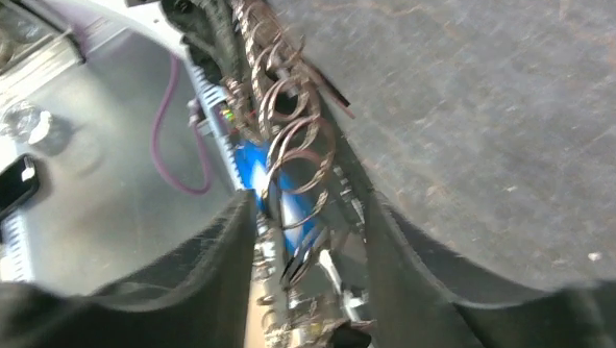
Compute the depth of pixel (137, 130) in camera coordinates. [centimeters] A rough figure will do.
About 68 cm.
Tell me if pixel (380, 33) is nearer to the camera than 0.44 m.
No.
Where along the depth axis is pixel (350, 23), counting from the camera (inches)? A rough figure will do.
About 24 in.
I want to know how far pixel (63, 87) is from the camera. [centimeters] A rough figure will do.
About 77 cm.
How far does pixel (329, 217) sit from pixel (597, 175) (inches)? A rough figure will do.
About 11 in.
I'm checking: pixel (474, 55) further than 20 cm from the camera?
Yes.
